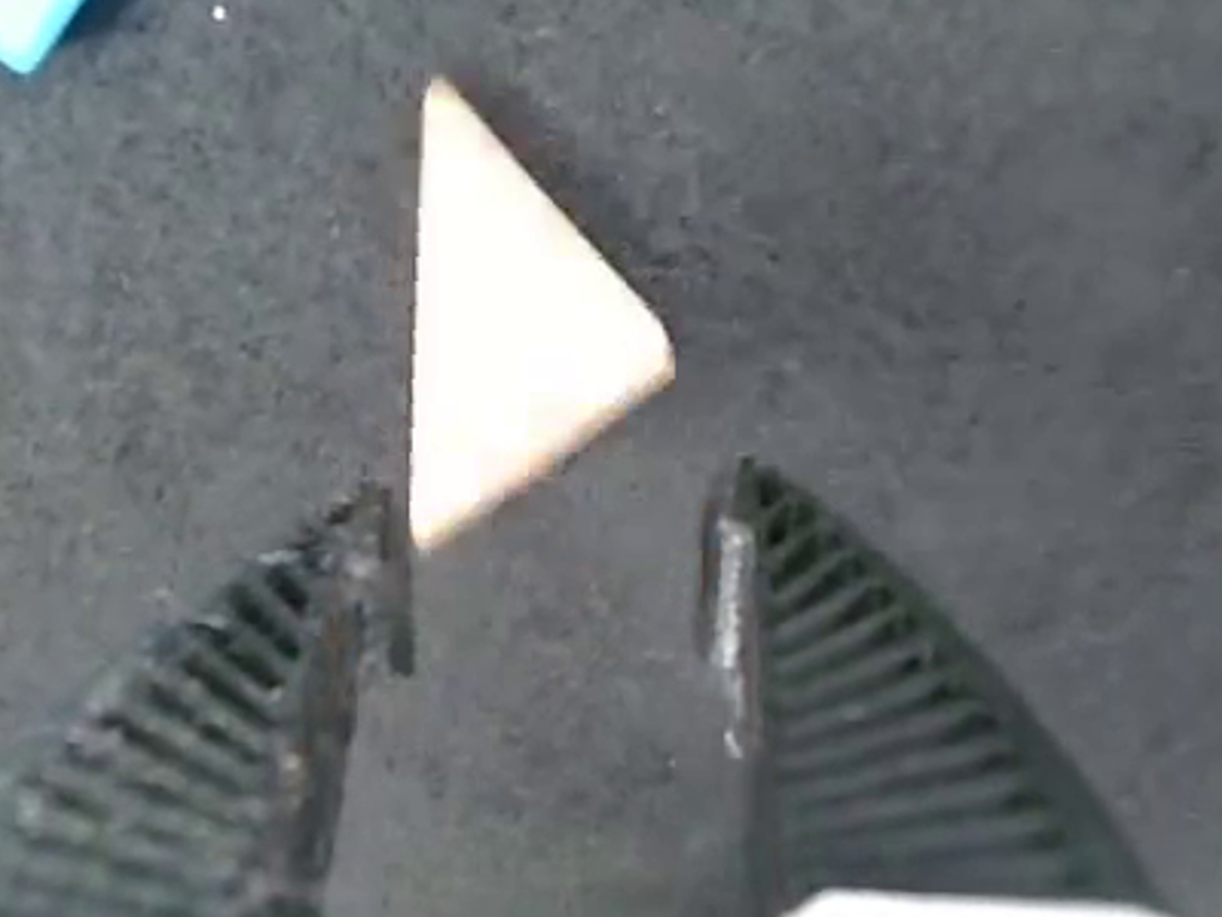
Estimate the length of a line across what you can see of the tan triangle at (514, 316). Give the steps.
Physical size ≈ 2.5 cm
Endpoints: (413, 314), (660, 321)
Size in pixels = √((660 − 413)² + (321 − 314)²) = 247 px
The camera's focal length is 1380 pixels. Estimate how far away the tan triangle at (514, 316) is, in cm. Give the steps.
Distance from the camera = focal length × physical size / size in pixels = 1380 × 2.5 / 247 = 14.0 cm
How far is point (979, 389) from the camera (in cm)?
15.4
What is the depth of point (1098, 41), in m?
0.14
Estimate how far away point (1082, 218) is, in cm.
14.7
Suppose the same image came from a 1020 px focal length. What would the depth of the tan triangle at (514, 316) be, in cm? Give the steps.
Distance from the camera = focal length × physical size / size in pixels = 1020 × 2.5 / 247 = 10.3 cm
